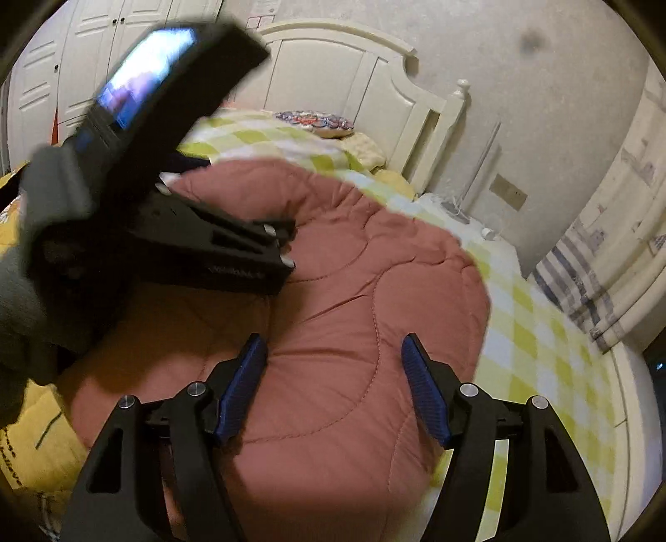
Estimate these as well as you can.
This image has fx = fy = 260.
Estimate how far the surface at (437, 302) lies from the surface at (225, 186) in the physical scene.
0.16 meters.
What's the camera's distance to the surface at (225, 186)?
0.16 meters.
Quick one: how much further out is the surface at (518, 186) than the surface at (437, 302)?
0.72 meters.
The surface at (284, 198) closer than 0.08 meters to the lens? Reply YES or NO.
NO.
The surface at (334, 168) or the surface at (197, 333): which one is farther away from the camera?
The surface at (334, 168).
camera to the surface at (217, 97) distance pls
0.07 meters.
